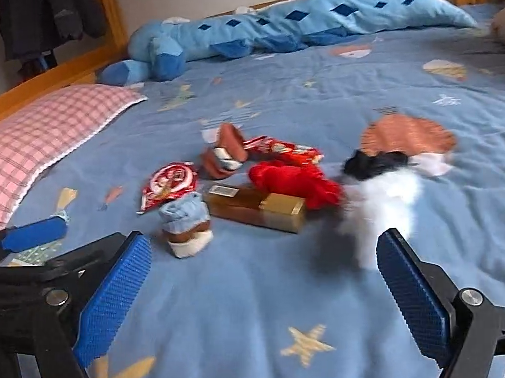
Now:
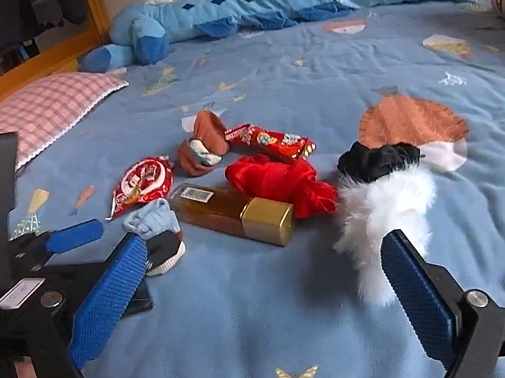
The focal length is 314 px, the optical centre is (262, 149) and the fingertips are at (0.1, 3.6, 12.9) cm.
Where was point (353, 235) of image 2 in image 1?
[352, 220]
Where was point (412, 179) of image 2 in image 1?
[401, 177]
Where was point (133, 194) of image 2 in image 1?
[163, 192]
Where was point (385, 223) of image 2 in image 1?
[377, 209]
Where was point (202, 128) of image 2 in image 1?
[225, 138]
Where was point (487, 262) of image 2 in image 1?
[465, 247]
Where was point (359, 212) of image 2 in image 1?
[357, 200]
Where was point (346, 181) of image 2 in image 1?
[348, 180]
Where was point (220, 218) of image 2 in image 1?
[243, 210]
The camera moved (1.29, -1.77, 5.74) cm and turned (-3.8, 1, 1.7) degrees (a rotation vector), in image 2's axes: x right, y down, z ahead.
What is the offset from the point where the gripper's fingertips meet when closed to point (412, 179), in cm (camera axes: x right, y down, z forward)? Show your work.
Match in image 1: (401, 177)
Lens distortion: noticeable, but triangulation still works here
Corrected for the turn = (401, 177) rotated by (3.8, -1, -1.7) degrees = (395, 152)
Disparity in y = 152 - 179 = -27 px
Pixels from centre = 152 - 149 = 3 px
Depth = (focal length * move down - pixels from centre * move ahead) / disparity = (314 * (-1.77) - 3 * 5.74) / (-27) = (-555.78 - 17.22) / (-27) = -573 / (-27) = 21.2 cm
Right of the camera ≈ 11.1 cm
Down from the camera ≈ 2.2 cm
Offset = (right, down, depth) - fingertips = (11.1, 2.2, 21.2) - (0.1, 3.6, 12.9) = (11.0, -1.4, 8.3) cm
If I closed now, would that point be between the fingertips? no
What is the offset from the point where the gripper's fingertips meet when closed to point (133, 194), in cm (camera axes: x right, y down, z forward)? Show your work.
Match in image 1: (163, 192)
Lens distortion: too large to triangulate
Depth ≈ 33.3 cm
Right of the camera ≈ -14.7 cm
Down from the camera ≈ 5.2 cm
Offset = (right, down, depth) - fingertips = (-14.7, 5.2, 33.3) - (0.1, 3.6, 12.9) = (-14.8, 1.6, 20.4) cm
If I closed now, would that point be between the fingertips? no
